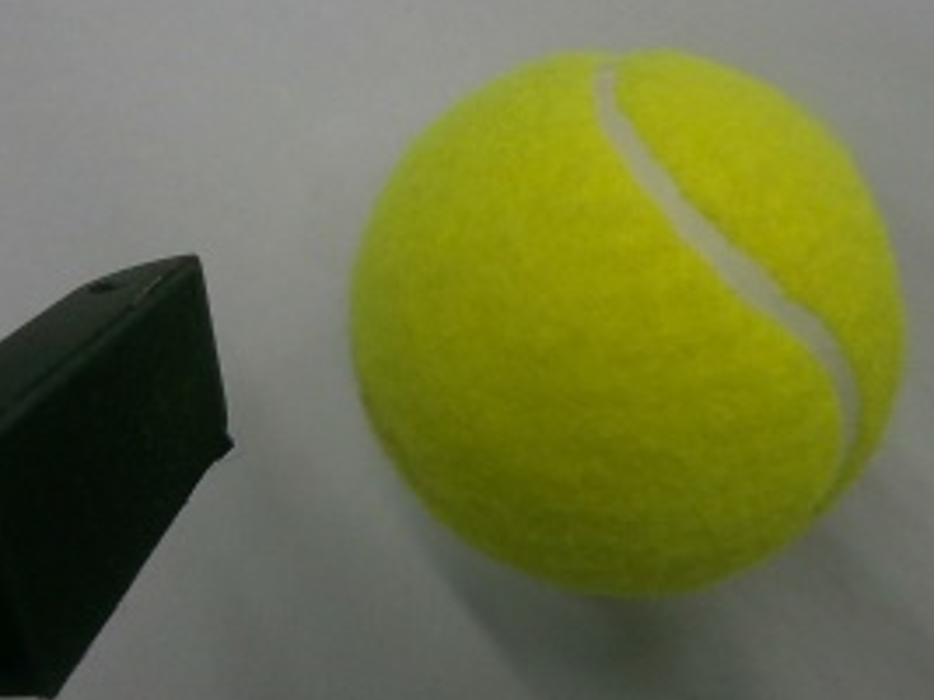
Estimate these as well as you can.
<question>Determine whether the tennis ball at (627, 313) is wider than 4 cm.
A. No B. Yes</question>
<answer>B.</answer>
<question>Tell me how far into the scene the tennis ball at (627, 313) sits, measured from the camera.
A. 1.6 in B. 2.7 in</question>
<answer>B.</answer>
